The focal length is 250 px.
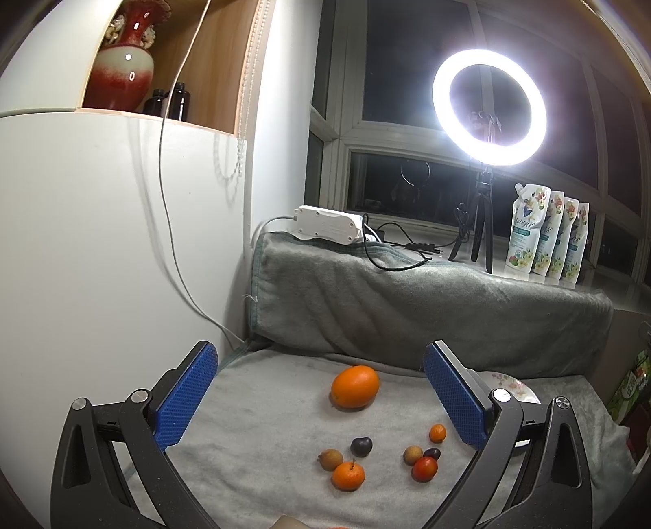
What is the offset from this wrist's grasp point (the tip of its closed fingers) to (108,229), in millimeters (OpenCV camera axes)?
(-209, -75, 47)

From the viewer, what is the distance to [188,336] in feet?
1.06

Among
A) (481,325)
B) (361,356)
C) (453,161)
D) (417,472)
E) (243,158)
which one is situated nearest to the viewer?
(417,472)

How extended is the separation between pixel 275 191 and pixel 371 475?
53.9 centimetres

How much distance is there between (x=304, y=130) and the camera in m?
0.61

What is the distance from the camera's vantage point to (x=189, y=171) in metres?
0.28

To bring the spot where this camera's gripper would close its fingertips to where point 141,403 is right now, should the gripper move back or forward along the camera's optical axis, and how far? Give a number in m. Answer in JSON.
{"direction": "back", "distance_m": 0.073}

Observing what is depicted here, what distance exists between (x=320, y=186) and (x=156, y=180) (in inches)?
36.08

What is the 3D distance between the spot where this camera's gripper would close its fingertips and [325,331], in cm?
32.3

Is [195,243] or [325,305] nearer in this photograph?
[195,243]

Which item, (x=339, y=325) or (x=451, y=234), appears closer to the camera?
(x=339, y=325)

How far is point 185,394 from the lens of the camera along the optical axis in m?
0.07

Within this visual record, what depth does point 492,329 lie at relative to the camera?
347 mm

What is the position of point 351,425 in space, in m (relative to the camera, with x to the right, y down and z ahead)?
(0.044, 0.222, 0.306)

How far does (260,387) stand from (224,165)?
1.170 feet

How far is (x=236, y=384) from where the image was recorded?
0.36 meters

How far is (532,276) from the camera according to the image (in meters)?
0.45

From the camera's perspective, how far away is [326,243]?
18.19 inches

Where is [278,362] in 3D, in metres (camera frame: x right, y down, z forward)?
(-0.077, 0.167, 0.427)

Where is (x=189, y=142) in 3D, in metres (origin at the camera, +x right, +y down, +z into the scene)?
(-0.170, -0.166, 0.262)

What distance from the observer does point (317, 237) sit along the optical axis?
1.541ft

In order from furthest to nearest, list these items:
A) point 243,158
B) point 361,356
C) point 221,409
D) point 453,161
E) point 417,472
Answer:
point 453,161 → point 361,356 → point 243,158 → point 221,409 → point 417,472

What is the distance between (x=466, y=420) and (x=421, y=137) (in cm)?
115.4

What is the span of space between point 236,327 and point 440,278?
0.38 metres

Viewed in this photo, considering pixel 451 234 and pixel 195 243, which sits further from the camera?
pixel 451 234

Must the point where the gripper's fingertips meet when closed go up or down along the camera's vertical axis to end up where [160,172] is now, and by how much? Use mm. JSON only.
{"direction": "up", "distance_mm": 142}

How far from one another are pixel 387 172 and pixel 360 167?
0.13 meters
